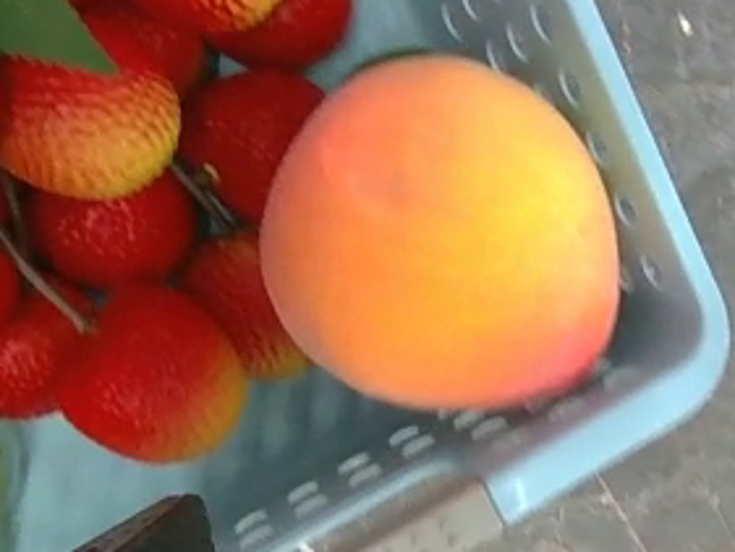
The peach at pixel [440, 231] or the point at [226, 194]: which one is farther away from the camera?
point at [226, 194]
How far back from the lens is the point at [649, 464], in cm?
29.7
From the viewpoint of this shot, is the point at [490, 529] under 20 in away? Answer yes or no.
yes
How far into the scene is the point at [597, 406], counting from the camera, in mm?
213
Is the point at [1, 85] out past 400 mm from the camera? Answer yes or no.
no
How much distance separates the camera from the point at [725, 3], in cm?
30.6
